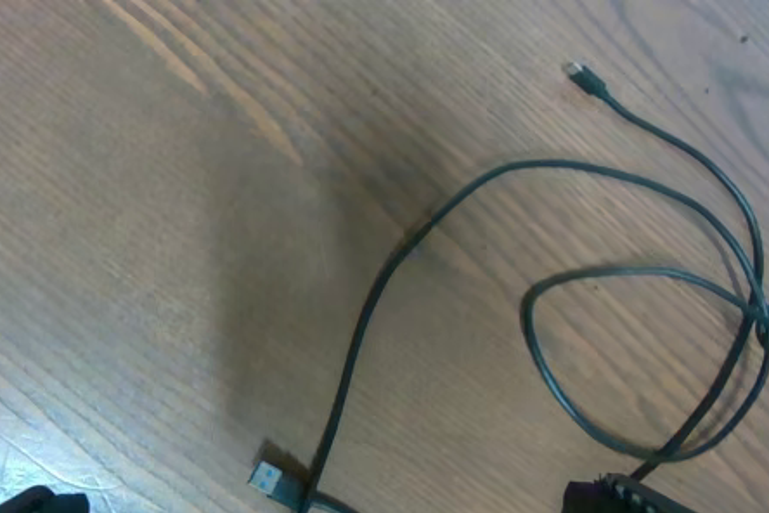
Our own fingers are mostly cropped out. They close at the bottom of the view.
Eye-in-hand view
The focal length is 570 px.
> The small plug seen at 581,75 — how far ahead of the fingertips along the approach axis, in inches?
approx. 12.5 in
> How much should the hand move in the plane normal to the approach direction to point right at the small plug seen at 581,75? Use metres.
right by 0.163 m; up by 0.051 m
